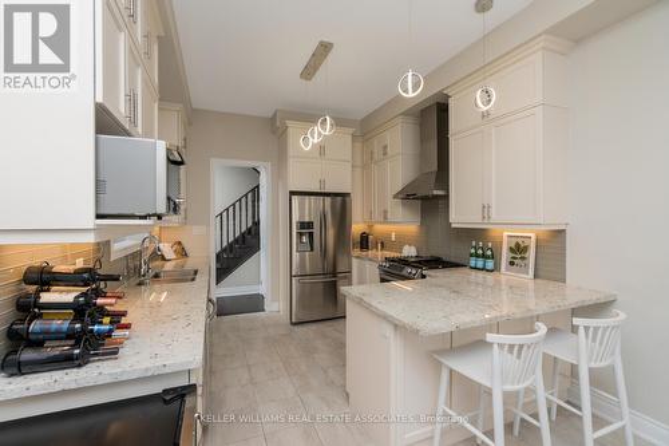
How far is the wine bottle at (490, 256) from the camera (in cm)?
292.2
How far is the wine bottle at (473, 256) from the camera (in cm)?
308.3
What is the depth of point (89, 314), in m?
1.189
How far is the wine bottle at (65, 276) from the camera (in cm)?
124.8
